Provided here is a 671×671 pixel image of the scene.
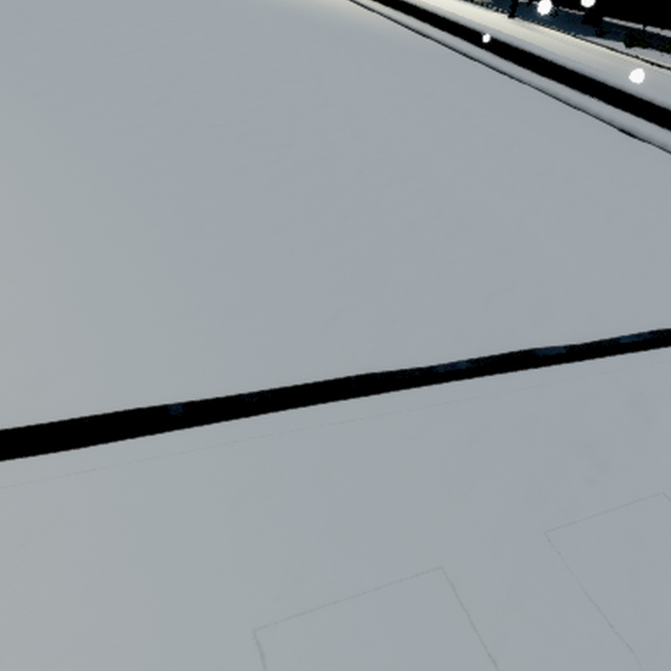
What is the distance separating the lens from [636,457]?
1.58m

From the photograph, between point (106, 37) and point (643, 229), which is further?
point (106, 37)

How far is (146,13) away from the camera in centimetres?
568

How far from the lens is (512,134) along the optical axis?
4.24 meters

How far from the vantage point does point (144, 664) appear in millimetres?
1002

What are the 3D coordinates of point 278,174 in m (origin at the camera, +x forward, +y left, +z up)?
(2.83, 0.28, 0.81)

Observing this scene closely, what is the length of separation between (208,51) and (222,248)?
3380 millimetres

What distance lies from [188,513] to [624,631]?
3.13 feet

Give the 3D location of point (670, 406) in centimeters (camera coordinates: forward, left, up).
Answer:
(179, -110, -23)

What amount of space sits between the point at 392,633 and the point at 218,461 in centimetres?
55

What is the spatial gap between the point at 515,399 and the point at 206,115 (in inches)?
105

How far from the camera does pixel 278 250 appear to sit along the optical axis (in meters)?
2.21

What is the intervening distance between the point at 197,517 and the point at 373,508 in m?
0.39

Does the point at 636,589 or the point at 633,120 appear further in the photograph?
the point at 633,120

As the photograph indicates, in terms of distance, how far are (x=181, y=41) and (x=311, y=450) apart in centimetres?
468

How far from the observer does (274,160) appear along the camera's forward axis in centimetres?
298

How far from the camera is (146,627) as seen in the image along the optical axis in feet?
3.43

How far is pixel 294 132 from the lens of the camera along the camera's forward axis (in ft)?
11.3

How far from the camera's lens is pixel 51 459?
131 centimetres

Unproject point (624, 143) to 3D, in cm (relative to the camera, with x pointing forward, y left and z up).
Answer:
(462, -247, 164)

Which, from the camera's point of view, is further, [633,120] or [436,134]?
[633,120]

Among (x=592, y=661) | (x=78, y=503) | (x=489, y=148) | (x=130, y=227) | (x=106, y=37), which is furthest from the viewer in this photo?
(x=106, y=37)

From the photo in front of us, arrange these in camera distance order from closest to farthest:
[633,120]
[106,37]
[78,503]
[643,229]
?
1. [78,503]
2. [643,229]
3. [106,37]
4. [633,120]
